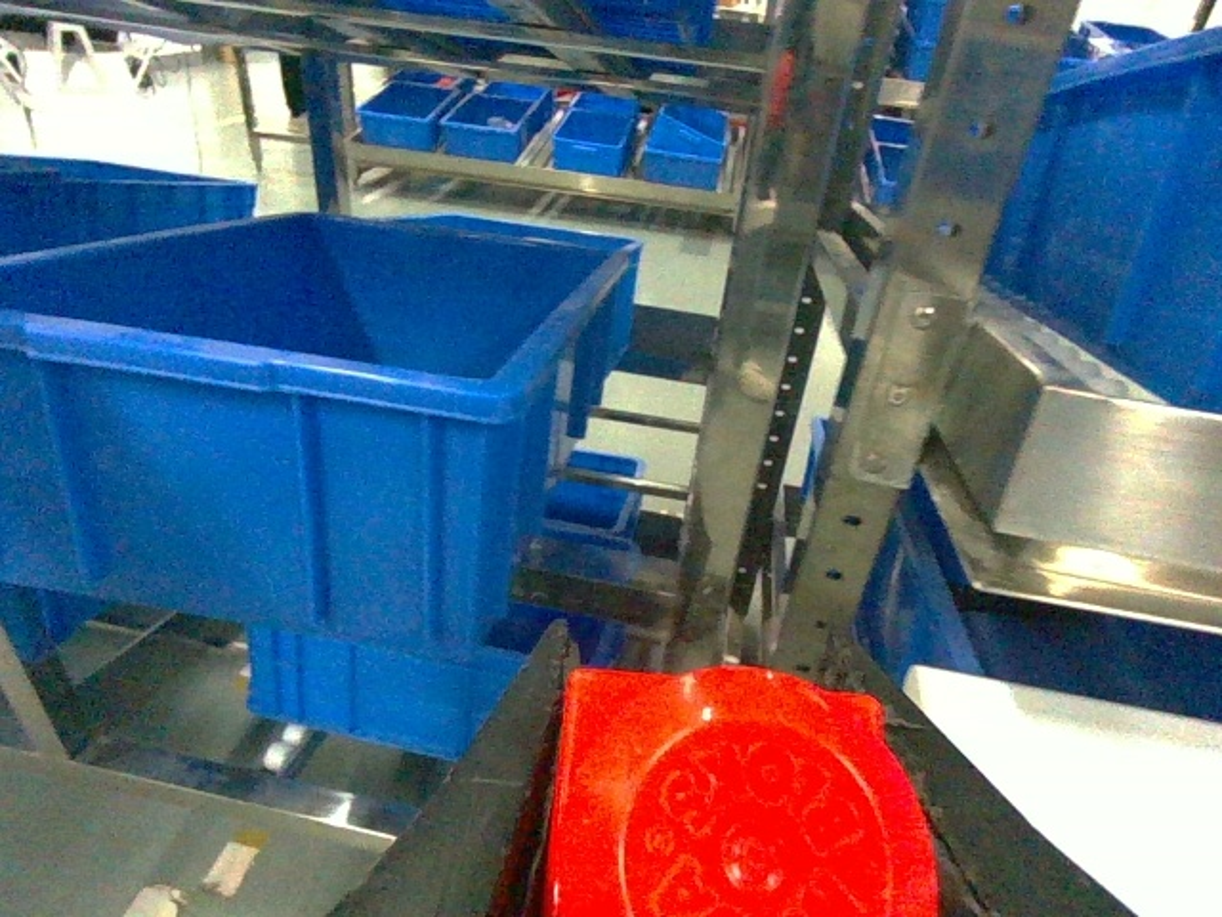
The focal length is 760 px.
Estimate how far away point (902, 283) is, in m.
0.428
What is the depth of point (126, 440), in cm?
37.8
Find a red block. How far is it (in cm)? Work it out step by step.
Position in the image: (734, 814)
Edge pixels: (554, 790), (915, 790)
Apparent span = 915 - 554 = 361 px
Actual span ≈ 3.2 cm
Depth = focal length * actual span / apparent span = 760 * 3.2 / 361 = 6.7 cm
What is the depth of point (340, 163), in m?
1.163
